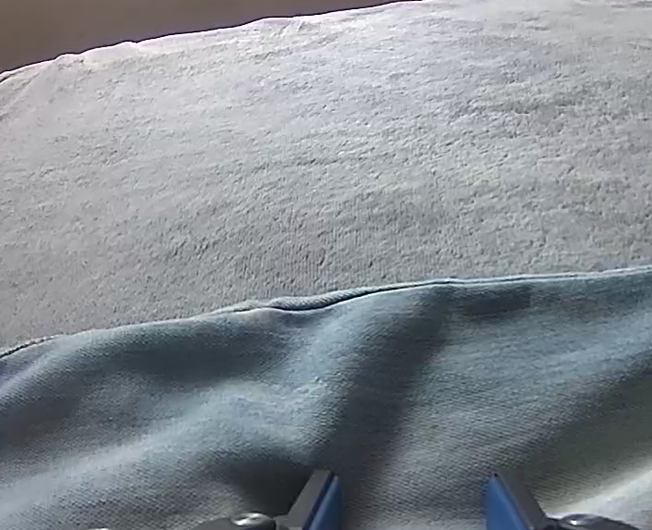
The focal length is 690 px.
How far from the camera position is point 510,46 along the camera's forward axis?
44.4 centimetres

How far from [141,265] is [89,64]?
1.272ft

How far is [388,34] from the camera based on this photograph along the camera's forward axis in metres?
0.503

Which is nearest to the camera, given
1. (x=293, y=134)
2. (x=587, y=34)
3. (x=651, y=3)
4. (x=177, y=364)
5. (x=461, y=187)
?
(x=177, y=364)

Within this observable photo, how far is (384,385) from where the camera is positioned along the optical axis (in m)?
0.182

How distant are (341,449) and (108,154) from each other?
0.277m

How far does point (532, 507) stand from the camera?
0.112m

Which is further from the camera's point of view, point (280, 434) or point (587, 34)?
point (587, 34)

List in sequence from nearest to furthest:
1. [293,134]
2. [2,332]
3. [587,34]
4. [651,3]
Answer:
1. [2,332]
2. [293,134]
3. [587,34]
4. [651,3]

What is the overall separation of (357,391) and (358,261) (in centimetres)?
7.7

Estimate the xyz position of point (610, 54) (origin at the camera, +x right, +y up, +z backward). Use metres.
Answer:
(0.185, 0.145, -0.418)

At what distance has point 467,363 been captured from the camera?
0.189m

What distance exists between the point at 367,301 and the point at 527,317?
4.9 centimetres

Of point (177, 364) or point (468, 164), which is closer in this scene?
point (177, 364)

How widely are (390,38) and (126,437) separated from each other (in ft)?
1.309

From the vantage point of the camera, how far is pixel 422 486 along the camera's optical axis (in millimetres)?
158

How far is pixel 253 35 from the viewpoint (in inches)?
22.12

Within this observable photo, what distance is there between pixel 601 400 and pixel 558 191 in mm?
125

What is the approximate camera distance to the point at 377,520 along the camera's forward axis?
15.2 centimetres

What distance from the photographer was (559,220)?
255 millimetres

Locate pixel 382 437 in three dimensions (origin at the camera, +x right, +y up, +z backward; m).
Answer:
(0.014, -0.044, -0.170)

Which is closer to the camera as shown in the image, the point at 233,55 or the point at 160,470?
the point at 160,470

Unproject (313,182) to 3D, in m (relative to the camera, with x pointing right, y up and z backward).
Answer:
(-0.006, 0.037, -0.305)
